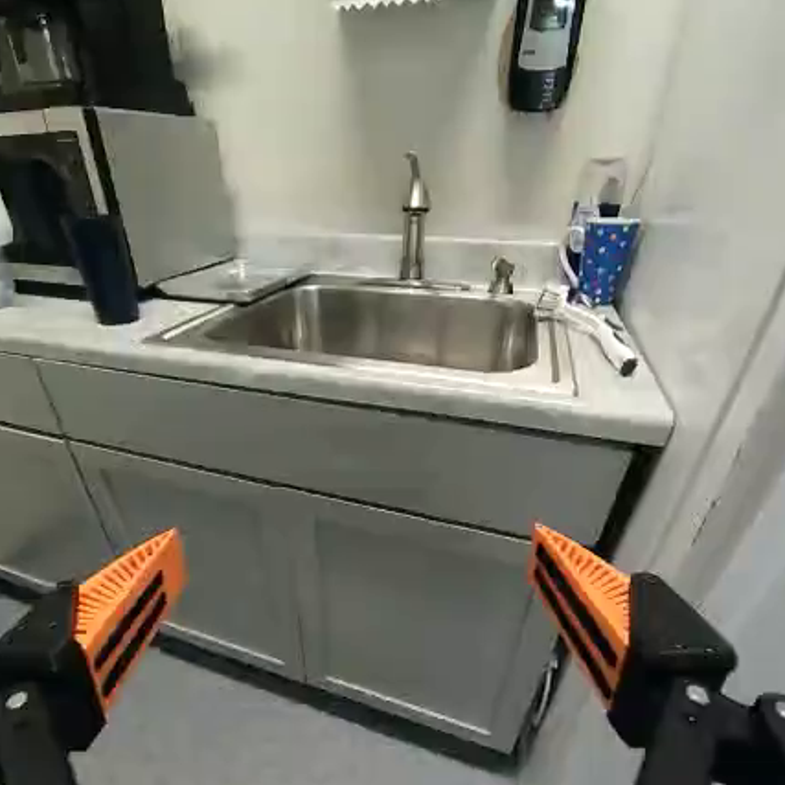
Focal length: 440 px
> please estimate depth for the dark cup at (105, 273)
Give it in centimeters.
~70 cm
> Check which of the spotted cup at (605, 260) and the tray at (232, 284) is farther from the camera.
The tray
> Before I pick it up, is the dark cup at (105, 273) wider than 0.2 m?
No
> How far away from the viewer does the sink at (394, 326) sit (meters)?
~0.93 m
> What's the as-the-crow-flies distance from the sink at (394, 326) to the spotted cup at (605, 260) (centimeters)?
~40 cm
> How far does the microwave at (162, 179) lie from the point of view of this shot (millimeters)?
~870 mm
